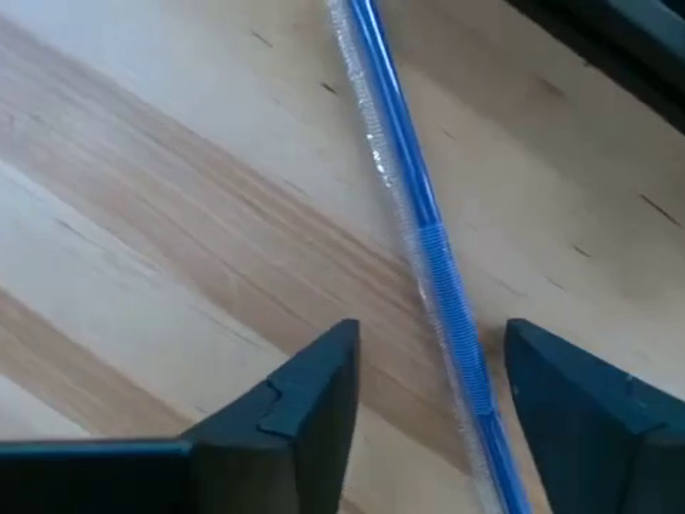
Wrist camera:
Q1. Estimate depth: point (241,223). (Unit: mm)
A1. Approximately 103 mm.

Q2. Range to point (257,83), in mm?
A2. I'd say 101 mm.

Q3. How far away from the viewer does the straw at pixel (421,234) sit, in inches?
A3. Maybe 3.8 in.

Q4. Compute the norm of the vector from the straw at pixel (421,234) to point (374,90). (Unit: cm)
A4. Just about 3.2 cm.

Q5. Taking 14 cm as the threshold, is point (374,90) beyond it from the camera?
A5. No

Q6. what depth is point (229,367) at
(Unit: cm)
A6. About 10.4 cm from the camera.

